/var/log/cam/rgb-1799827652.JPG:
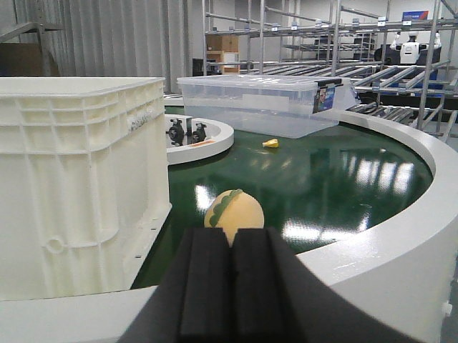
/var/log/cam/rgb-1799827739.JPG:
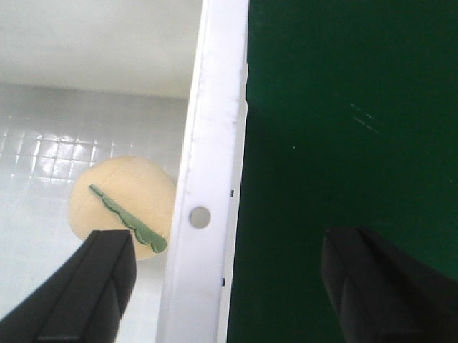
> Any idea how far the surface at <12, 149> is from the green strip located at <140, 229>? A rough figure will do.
8 inches.
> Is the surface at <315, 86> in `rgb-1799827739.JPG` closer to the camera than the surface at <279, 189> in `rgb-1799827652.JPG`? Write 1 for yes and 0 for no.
1
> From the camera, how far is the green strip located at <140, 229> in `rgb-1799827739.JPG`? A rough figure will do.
10 inches.
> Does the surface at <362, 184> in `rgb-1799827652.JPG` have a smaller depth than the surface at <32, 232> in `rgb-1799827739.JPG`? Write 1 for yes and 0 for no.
0
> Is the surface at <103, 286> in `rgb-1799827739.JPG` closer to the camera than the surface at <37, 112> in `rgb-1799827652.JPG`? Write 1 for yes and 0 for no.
1
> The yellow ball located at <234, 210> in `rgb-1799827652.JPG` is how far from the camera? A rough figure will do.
17 inches.
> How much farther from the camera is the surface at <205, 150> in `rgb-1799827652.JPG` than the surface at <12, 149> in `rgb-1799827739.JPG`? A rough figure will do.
20 inches.
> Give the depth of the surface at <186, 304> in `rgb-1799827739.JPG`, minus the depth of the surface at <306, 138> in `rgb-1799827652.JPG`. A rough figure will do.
-37 inches.
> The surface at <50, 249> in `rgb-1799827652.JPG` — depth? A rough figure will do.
13 inches.
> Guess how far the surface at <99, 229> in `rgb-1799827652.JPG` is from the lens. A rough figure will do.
13 inches.
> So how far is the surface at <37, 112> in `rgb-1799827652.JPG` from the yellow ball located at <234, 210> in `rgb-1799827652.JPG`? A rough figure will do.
9 inches.
